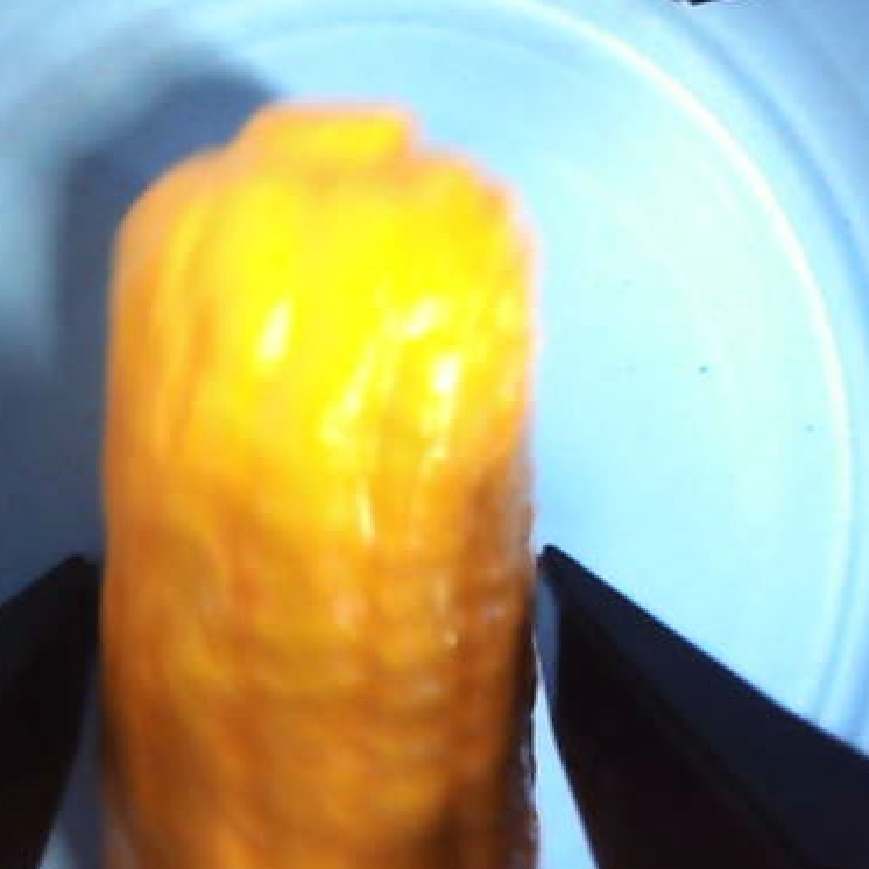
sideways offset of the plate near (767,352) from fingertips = 7.3 cm to the right
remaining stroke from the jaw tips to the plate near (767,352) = 5.8 cm
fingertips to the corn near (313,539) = 2.3 cm
